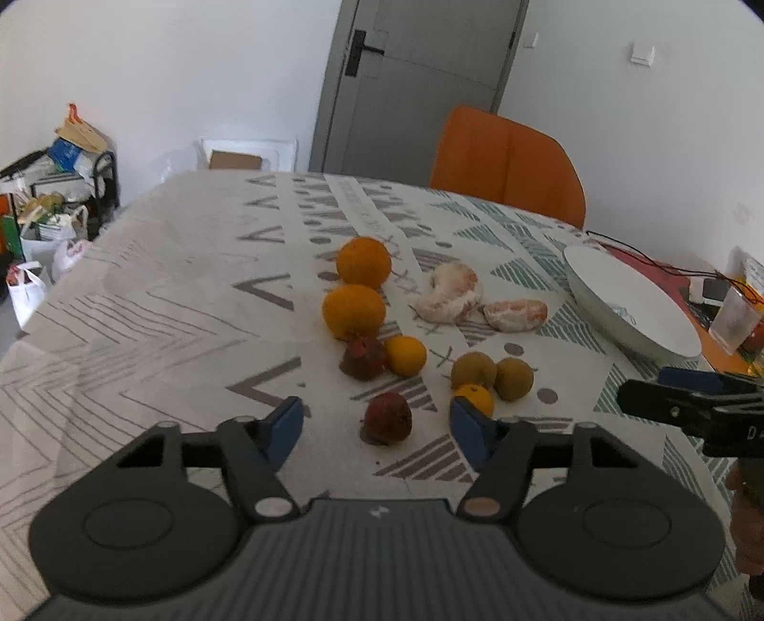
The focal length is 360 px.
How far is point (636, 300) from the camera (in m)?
0.379
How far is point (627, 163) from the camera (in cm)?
89.4
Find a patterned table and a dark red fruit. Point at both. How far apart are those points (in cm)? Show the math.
Patterned table: at (158, 287), depth ~ 22.2 cm
Dark red fruit: at (386, 418), depth ~ 16.6 cm
Gap in the image plane ~ 17.8 cm
Depth gap = 22.2 - 16.6 = 5.6 cm
Total distance = sqrt(gap in the image plane**2 + depth gap**2) = sqrt(17.8**2 + 5.6**2) = 18.7 cm
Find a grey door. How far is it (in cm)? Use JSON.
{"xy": [420, 81], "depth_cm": 142.5}
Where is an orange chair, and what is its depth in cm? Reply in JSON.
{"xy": [509, 165], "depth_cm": 82.1}
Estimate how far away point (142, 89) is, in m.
1.106
